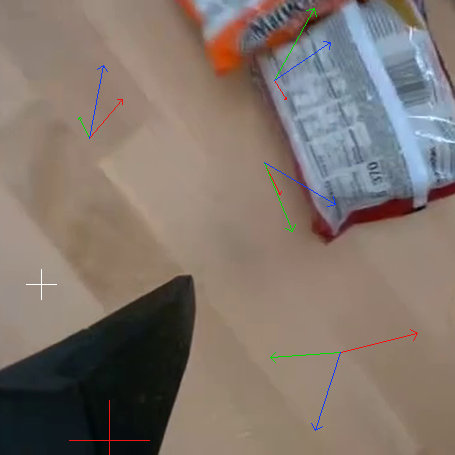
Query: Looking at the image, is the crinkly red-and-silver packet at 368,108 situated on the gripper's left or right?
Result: right
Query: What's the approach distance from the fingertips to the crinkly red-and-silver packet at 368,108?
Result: 13.8 cm
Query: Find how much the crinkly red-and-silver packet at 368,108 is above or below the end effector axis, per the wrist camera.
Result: up 3.9 cm
